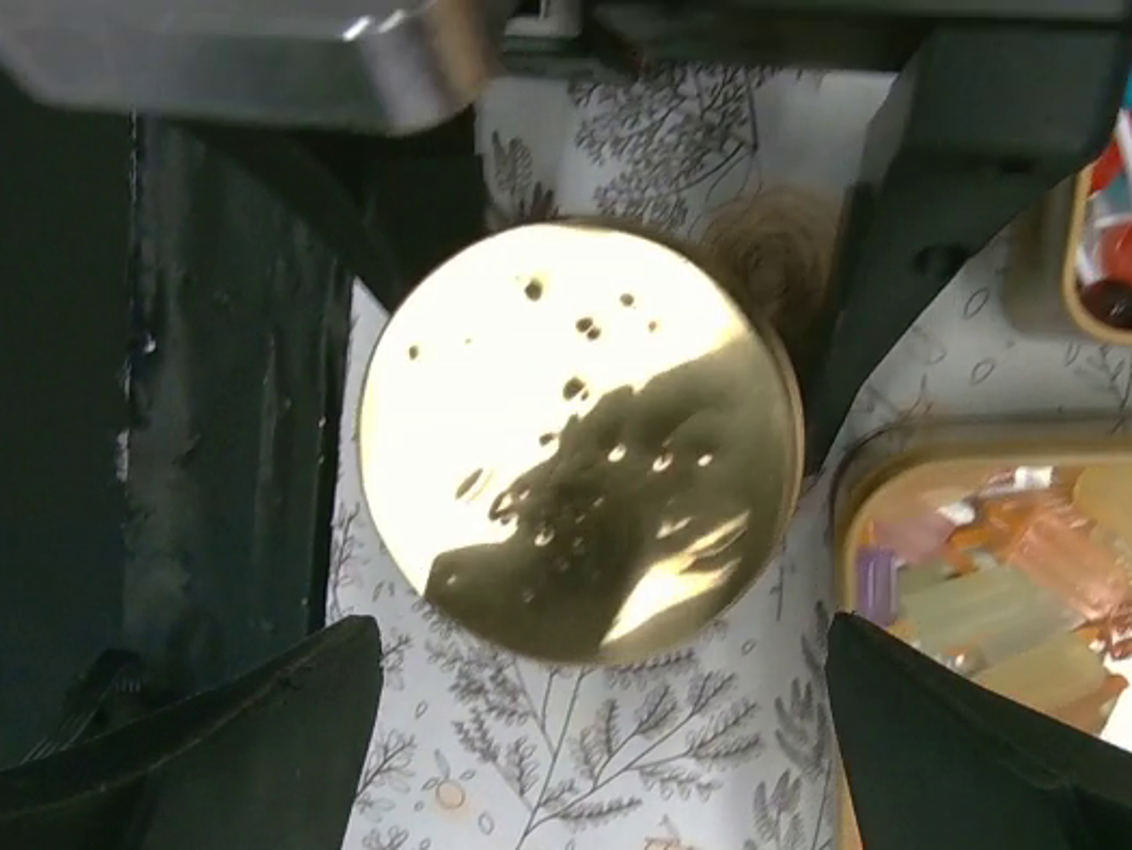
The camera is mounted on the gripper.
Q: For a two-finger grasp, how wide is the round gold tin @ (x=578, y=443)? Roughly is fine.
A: 8 cm.
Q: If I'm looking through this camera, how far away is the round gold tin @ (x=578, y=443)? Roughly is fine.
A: 15 cm.
